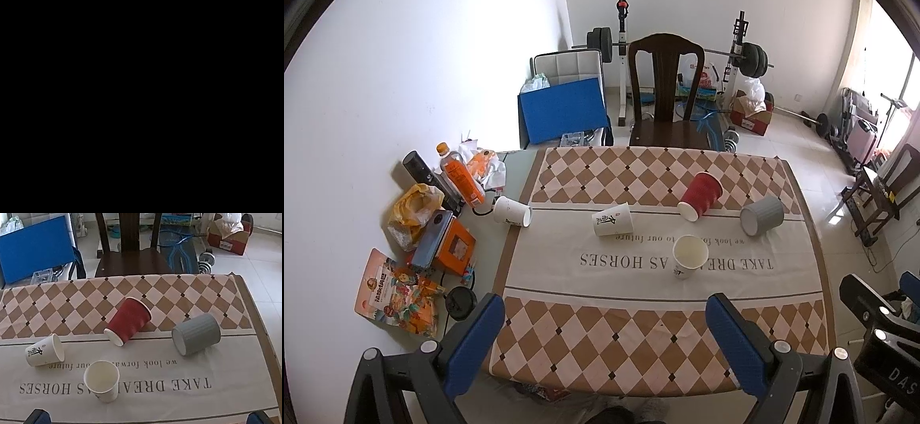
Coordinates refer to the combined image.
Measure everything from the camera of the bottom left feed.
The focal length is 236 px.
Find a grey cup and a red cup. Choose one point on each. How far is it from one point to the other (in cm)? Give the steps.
Grey cup: pixel (196, 334), depth: about 54.1 cm
Red cup: pixel (127, 321), depth: about 56.8 cm
Difference in the image plane: about 16.5 cm
Depth difference = 56.8 - 54.1 = 2.7 cm
Distance = sqrt(difference in the image plane^2 + depth difference^2) = sqrt(16.5^2 + 2.7^2) = 16.7 cm
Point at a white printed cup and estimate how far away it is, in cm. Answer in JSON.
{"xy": [44, 351], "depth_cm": 52.4}
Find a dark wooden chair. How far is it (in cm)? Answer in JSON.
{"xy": [129, 219], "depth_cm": 121.0}
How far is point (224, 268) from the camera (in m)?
1.902
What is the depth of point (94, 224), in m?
2.248
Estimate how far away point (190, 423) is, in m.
0.497
